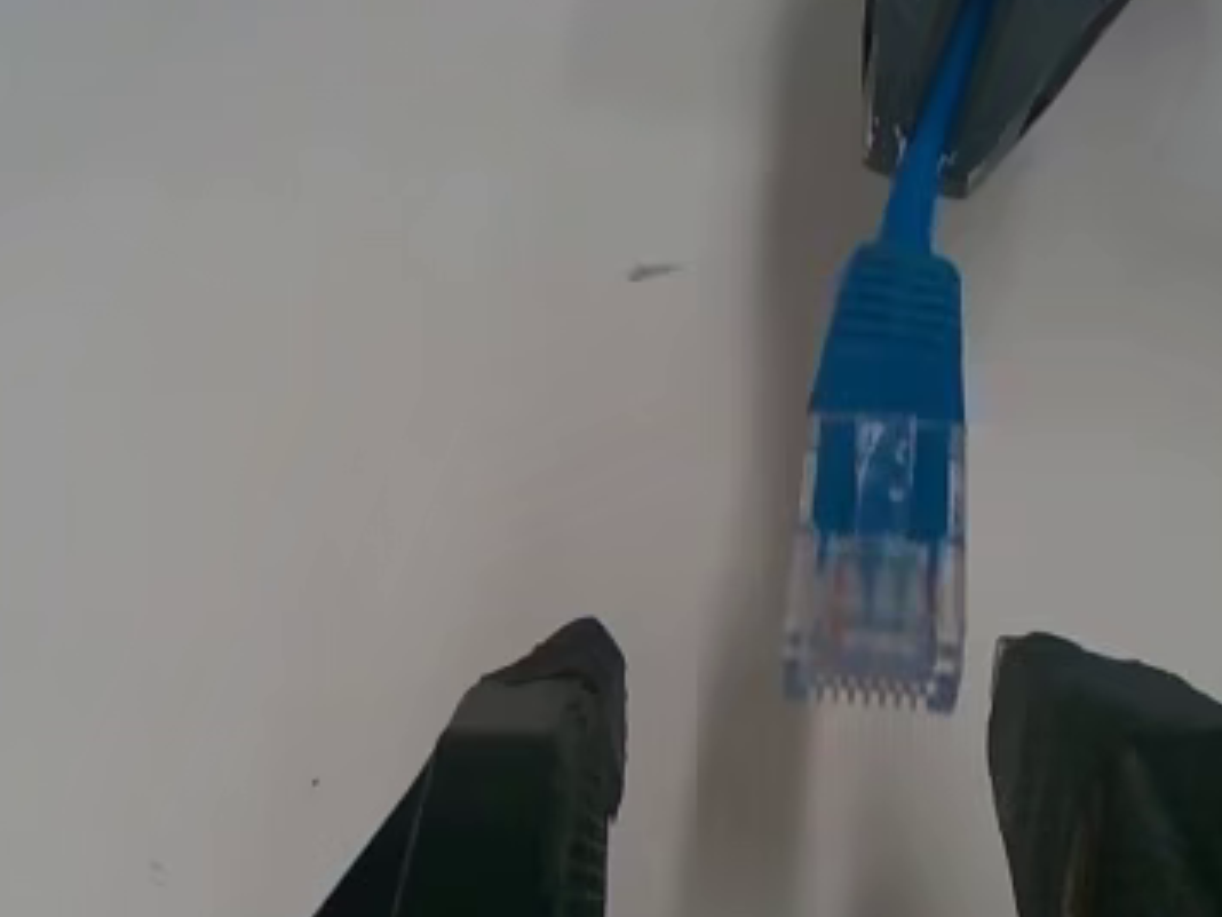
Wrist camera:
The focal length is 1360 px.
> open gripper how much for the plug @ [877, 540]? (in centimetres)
Somewhere near 1 cm.
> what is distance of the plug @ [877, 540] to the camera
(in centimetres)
10 cm or so.
